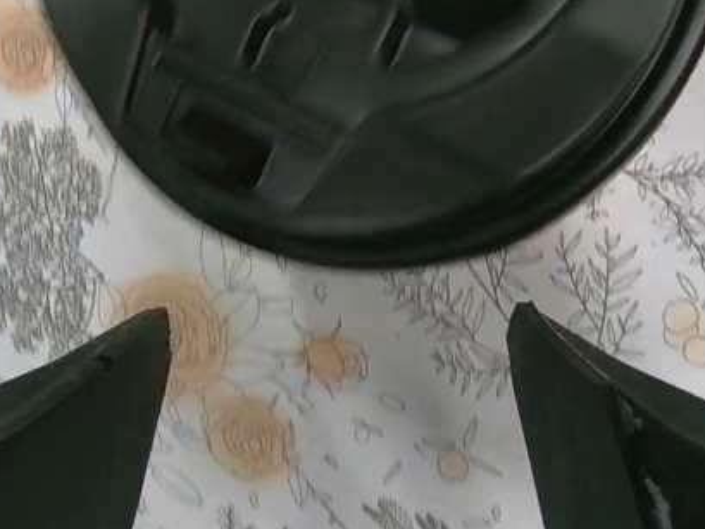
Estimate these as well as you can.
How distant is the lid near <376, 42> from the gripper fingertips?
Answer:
8.3 cm.
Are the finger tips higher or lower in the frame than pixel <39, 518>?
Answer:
Higher.
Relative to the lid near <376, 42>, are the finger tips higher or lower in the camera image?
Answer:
Lower.
